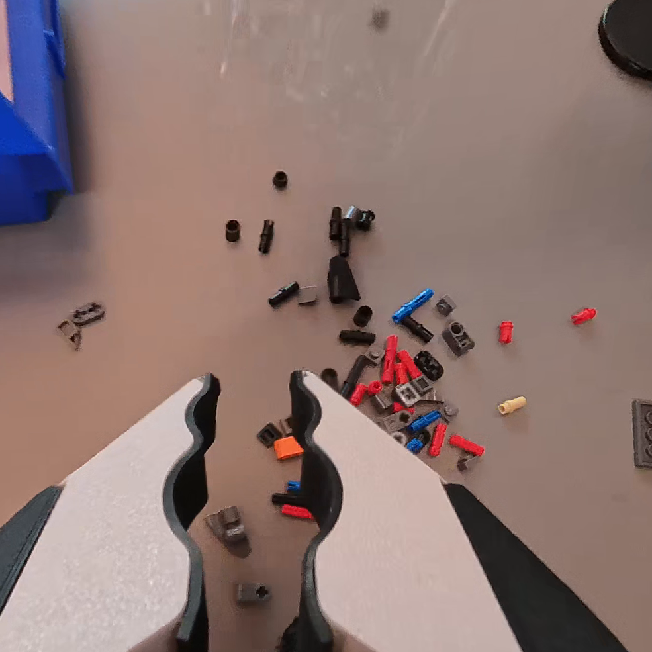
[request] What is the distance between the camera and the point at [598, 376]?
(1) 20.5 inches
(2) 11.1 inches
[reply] 2
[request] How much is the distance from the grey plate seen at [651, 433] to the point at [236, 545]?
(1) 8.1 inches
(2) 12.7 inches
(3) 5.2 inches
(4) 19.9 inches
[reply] 1
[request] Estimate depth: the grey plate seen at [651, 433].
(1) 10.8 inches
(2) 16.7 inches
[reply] 1
